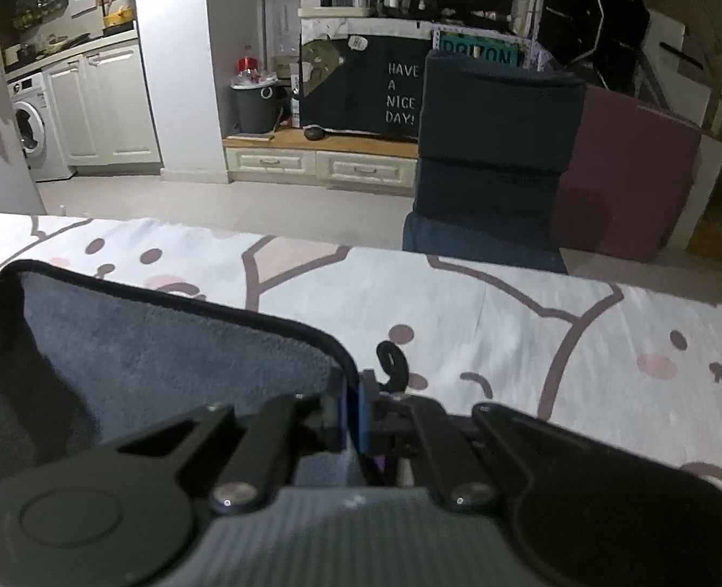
The estimated depth of the spot at pixel (210,90) from the camera is 1.70 m.
The range from the camera to the spot at pixel (405,89) is 1.65 m.
Between the spot at pixel (202,238) and the spot at pixel (93,125), the one closer to the camera is the spot at pixel (202,238).
Straight-line distance, the spot at pixel (248,11) to the spot at pixel (405,89): 1.01 m.
The vector from the spot at pixel (202,238) to the spot at pixel (54,189) has a length of 2.72 m.
